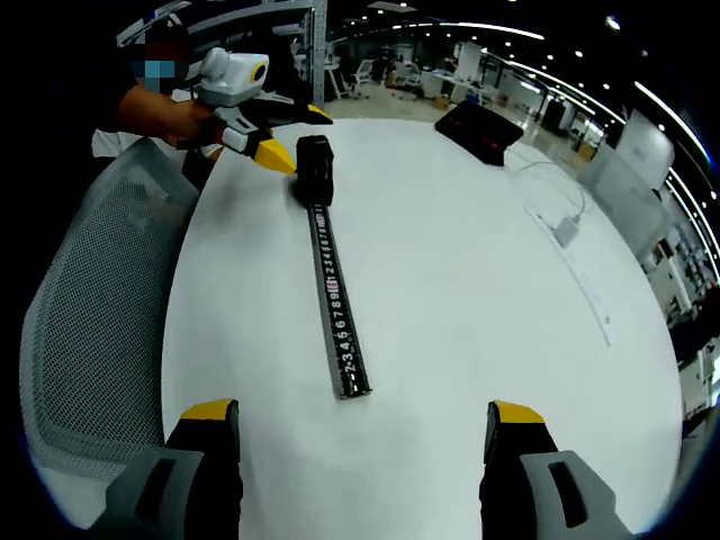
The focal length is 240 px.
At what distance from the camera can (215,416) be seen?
0.084 meters

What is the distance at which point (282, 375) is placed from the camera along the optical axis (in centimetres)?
18.4

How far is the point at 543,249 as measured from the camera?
0.286 metres

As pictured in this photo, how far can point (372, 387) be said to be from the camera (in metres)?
0.182

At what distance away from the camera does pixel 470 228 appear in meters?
0.289

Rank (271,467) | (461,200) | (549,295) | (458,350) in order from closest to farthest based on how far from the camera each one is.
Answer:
1. (271,467)
2. (458,350)
3. (549,295)
4. (461,200)

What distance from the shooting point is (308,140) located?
0.870 ft

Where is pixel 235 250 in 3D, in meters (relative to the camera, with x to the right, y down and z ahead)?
(-0.153, -0.044, 0.258)

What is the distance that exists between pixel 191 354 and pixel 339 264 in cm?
17.9

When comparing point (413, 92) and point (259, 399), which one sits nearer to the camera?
point (259, 399)

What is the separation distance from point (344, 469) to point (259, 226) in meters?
0.283

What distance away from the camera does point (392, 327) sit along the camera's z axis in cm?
21.2

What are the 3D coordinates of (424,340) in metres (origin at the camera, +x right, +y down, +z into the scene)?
(0.057, 0.049, 0.207)

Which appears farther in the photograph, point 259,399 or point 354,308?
point 354,308

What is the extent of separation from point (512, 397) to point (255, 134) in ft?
1.185

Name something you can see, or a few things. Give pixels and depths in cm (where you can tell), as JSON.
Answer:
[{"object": "grey mesh chair", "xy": [91, 338]}, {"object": "case", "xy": [315, 163], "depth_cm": 27.0}]

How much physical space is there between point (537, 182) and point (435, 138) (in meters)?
0.265

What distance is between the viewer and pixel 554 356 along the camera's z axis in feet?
0.650
